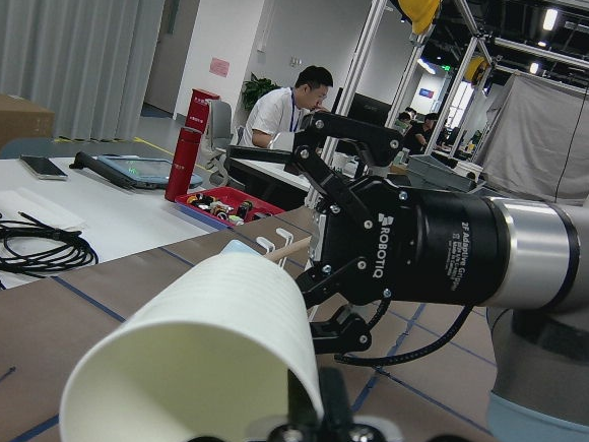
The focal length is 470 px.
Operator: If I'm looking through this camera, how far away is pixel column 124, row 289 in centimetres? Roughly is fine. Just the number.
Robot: 74
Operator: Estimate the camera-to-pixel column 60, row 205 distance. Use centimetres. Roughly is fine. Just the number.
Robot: 113
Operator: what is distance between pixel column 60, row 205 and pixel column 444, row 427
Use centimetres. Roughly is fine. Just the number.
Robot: 96
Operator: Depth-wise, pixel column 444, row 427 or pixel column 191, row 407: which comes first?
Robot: pixel column 191, row 407
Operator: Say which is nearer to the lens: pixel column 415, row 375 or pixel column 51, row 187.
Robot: pixel column 415, row 375
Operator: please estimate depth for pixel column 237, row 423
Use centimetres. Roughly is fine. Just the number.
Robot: 20
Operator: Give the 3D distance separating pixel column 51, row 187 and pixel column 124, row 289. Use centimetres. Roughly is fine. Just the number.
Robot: 63
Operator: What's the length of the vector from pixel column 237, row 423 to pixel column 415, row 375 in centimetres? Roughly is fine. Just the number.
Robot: 64
